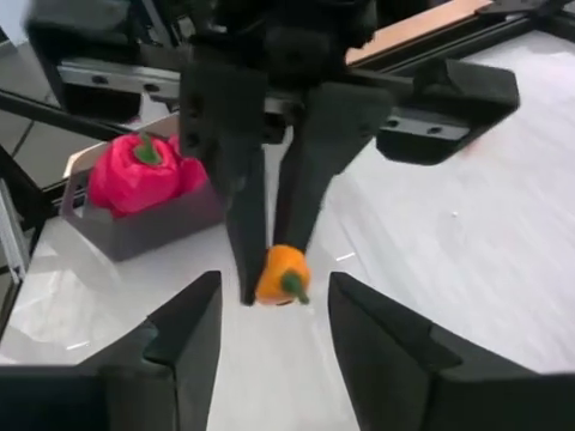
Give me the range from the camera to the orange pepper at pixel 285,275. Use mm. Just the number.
123

